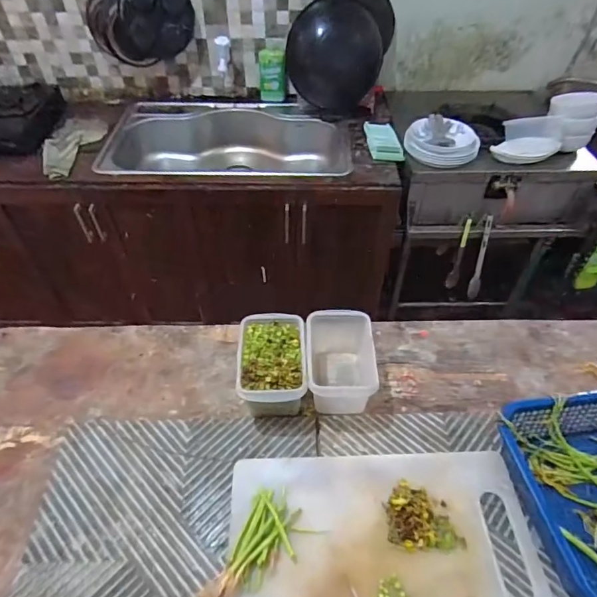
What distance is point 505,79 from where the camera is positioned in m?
1.621

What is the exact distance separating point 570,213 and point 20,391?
1.554 metres

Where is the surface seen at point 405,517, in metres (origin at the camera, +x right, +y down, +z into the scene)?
(0.143, 0.291, 0.585)

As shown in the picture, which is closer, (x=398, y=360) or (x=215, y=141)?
(x=398, y=360)

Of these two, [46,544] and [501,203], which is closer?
[46,544]

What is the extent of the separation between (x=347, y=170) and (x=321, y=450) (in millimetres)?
947

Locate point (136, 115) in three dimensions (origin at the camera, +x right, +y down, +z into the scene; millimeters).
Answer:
(-621, -701, 1679)

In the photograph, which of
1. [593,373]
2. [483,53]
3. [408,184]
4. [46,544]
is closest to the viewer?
[46,544]

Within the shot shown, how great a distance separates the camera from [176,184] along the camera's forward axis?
57.21 inches

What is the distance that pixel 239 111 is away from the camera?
1674 mm

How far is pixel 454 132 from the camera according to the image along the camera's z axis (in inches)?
54.15

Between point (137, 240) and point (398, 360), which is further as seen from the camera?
point (137, 240)

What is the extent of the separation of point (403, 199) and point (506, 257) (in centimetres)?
67.1

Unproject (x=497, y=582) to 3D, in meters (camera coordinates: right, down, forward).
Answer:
(0.247, 0.354, 0.546)

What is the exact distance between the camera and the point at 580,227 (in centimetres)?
141.8

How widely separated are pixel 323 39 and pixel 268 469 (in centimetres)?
139.8

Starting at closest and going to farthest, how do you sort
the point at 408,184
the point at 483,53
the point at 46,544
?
1. the point at 46,544
2. the point at 408,184
3. the point at 483,53

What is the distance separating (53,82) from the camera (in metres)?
1.671

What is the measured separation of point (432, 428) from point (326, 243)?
85.9cm

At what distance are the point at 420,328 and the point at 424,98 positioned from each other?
3.955 ft

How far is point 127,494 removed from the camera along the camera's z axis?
623 mm

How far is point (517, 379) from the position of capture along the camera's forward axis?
30.37 inches

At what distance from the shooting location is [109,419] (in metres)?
0.709
